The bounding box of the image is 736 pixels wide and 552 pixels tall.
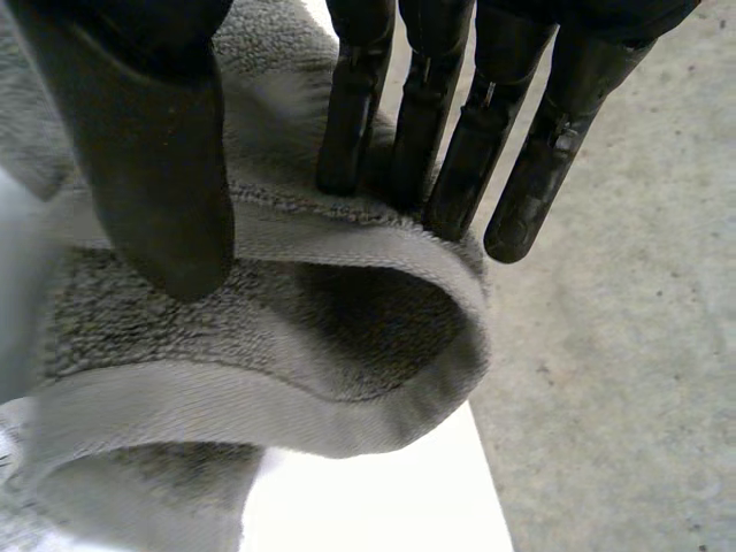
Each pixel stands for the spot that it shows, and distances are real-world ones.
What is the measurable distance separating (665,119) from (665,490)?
0.439 meters

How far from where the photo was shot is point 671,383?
52.5 centimetres

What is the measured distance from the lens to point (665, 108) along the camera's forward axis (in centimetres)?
54.1

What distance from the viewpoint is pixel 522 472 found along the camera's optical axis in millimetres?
580

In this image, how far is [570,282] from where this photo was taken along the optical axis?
1.874ft

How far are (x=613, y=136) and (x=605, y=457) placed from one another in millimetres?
396

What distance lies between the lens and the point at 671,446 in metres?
0.521

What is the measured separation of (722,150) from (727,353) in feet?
0.764

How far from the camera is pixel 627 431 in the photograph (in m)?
0.539

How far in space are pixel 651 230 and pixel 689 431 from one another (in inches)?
9.31

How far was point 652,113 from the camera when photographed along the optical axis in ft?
1.792

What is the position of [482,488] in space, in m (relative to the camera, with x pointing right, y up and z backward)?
(0.144, -0.262, -0.547)

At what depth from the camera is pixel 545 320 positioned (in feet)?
1.906

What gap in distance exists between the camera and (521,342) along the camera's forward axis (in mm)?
590

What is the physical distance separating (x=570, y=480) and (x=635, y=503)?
2.81 inches

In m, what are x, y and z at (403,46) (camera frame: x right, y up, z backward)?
(0.058, 0.336, -0.671)

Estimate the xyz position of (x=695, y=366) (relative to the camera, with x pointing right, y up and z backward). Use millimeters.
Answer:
(382, -108, -517)

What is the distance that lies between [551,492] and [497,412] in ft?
0.377
